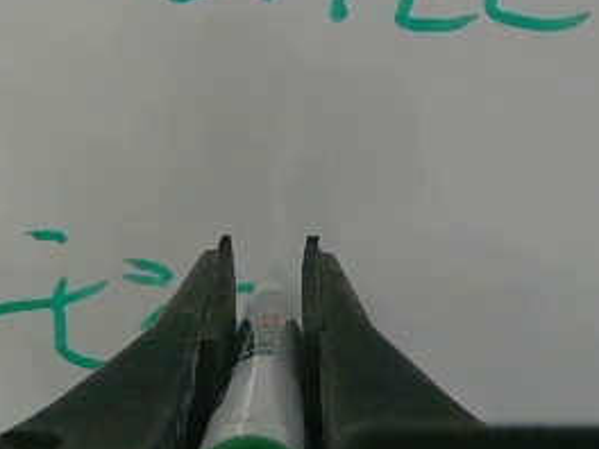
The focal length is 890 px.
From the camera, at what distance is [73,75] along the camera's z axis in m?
0.19

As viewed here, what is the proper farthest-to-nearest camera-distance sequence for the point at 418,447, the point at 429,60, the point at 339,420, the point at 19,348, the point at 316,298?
the point at 19,348, the point at 429,60, the point at 316,298, the point at 339,420, the point at 418,447

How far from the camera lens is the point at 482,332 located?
0.667ft

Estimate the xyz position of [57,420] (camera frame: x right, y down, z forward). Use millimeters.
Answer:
(-23, 18, 86)

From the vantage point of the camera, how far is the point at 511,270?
0.20 meters

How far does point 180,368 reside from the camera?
100 mm

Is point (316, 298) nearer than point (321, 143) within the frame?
Yes

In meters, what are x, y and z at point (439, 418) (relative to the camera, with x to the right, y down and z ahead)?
(0.013, 0.018, 0.083)

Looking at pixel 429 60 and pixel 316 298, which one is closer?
pixel 316 298

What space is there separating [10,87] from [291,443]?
5.24 inches

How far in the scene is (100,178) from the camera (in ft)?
0.64

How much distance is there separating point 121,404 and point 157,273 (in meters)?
0.11

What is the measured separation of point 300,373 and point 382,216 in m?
0.09

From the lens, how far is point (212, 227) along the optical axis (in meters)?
0.20

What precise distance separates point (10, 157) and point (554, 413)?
0.448ft

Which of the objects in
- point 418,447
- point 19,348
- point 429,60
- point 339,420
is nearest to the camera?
point 418,447

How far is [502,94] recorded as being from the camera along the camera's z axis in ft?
0.62

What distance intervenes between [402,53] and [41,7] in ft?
0.25

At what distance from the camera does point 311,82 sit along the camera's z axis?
0.618 feet

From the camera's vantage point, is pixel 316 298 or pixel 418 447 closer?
pixel 418 447

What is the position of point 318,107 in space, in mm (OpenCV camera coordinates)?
(4, -25, 190)

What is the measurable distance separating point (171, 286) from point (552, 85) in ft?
0.31

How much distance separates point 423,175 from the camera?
0.19 meters
